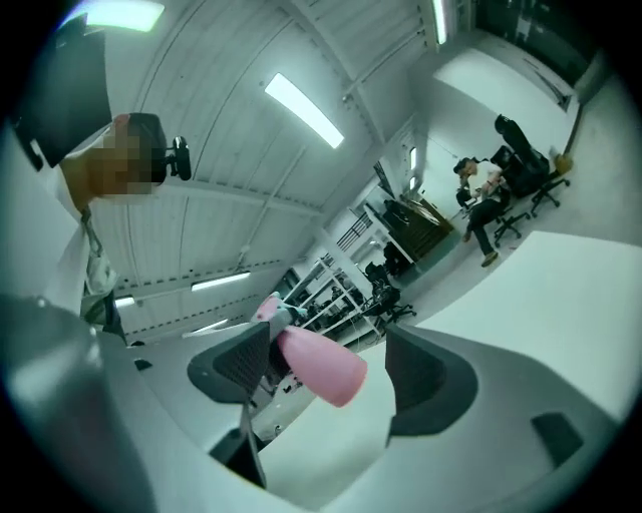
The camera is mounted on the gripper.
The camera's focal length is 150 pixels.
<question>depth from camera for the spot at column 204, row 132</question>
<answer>Roughly 3.5 feet</answer>
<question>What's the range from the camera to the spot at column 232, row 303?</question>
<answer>Roughly 13.9 feet</answer>
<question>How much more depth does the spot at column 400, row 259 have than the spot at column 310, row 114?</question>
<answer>Roughly 10.6 feet</answer>
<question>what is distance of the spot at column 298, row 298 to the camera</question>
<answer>Roughly 13.8 feet</answer>
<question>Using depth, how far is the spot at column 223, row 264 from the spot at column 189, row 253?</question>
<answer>Roughly 2.7 feet</answer>
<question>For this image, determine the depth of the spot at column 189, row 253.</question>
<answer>Roughly 6.8 feet</answer>
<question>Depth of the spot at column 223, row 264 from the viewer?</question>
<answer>Roughly 9.4 feet</answer>
